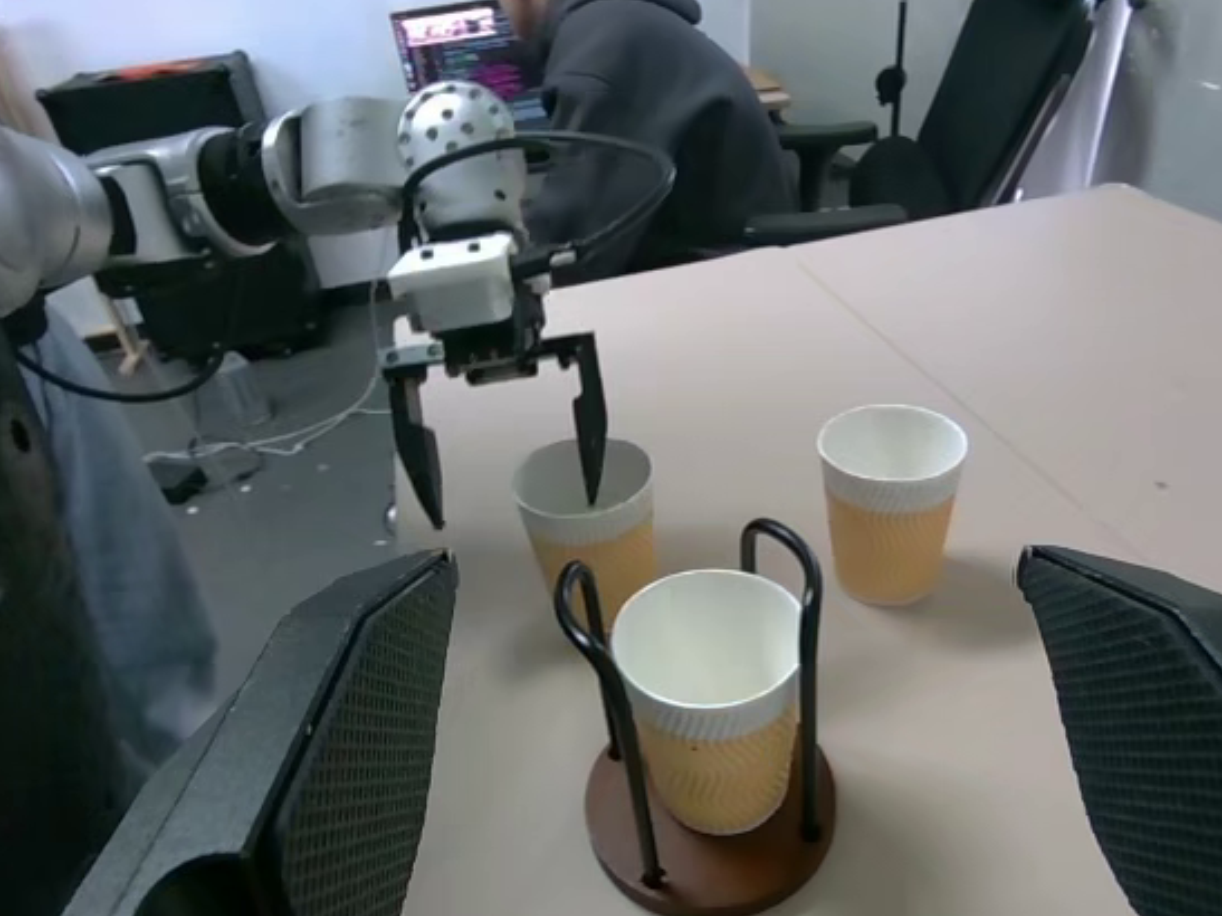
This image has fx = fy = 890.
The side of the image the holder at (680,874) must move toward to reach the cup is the right.
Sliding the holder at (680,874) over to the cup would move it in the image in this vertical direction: up.
